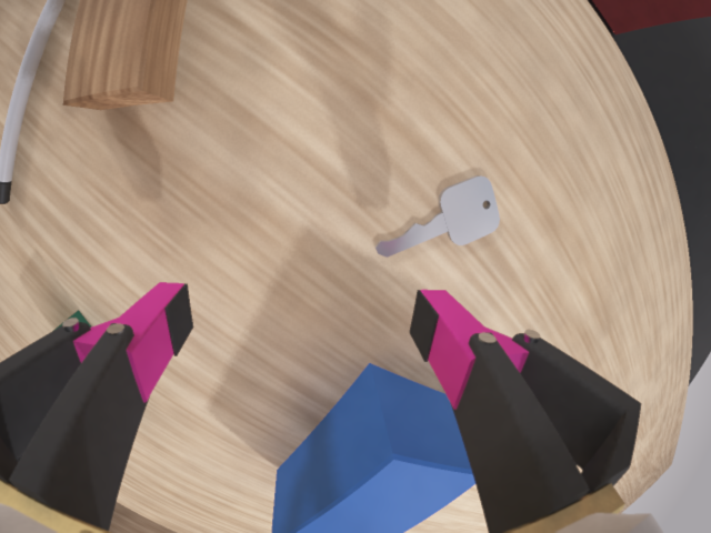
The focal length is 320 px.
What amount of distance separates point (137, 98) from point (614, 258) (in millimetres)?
258

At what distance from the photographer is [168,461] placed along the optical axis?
16.4 cm

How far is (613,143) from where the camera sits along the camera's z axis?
0.424ft

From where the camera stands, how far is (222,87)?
0.100m

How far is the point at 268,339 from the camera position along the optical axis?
0.455ft

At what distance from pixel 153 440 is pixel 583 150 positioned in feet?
1.010

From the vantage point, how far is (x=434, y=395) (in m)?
0.154

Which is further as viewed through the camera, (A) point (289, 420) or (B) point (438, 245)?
(A) point (289, 420)

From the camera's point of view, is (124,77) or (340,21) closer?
(124,77)

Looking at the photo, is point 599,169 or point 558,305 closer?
point 599,169

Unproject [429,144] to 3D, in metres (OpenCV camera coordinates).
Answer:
(0.031, -0.049, 0.119)

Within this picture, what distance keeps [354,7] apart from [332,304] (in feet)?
0.417

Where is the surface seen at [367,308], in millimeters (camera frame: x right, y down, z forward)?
(5, 18, 140)

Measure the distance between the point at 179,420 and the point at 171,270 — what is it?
9.8cm

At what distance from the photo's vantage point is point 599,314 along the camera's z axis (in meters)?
0.167

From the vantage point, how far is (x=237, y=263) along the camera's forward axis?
4.92 inches

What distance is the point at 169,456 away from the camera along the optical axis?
0.162m
